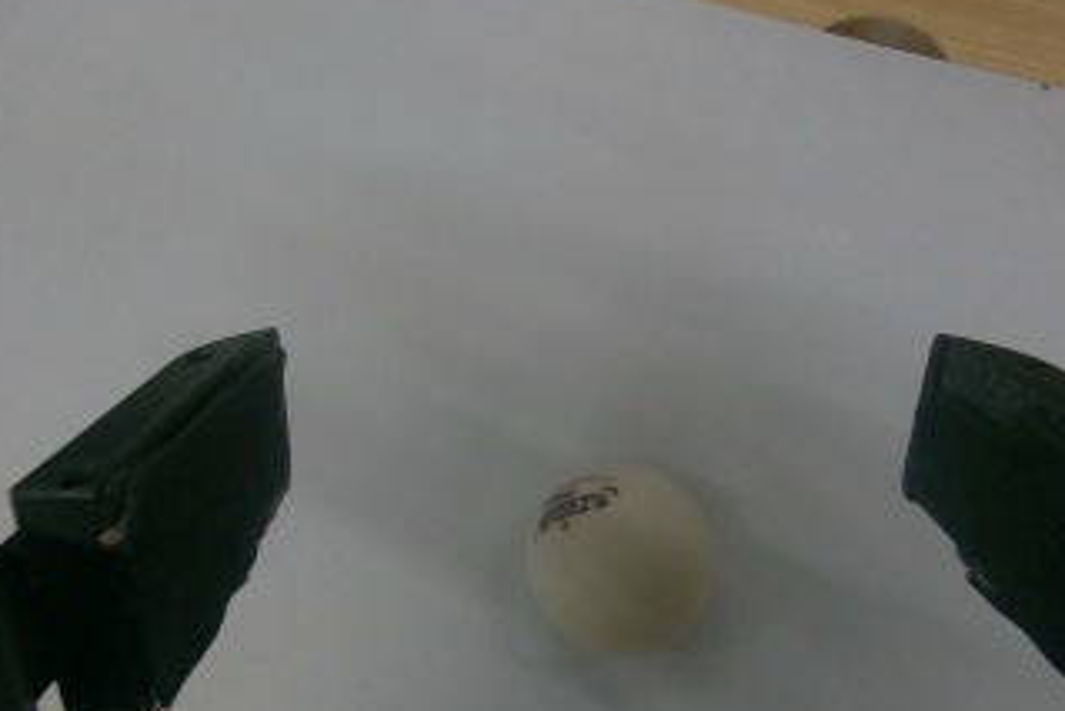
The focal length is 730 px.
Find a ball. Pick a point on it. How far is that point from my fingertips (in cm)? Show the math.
Where the fingertips would meet: at (580, 372), depth ≈ 11.2 cm
Ball: at (619, 559), depth ≈ 14.5 cm
Ahead = object depth - fingertip depth = 14.5 - 11.2 = 3.3 cm
Right of the fingertips ≈ 1.0 cm
Down from the fingertips ≈ 3.9 cm
Distance = sqrt(ahead^2 + right^2 + down^2) = sqrt(3.3^2 + 1.0^2 + 3.9^2) = 5.2 cm
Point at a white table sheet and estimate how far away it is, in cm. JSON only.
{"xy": [485, 181], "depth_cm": 23.6}
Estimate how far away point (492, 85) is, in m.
0.254
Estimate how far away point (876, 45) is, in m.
0.247
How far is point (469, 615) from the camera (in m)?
0.179
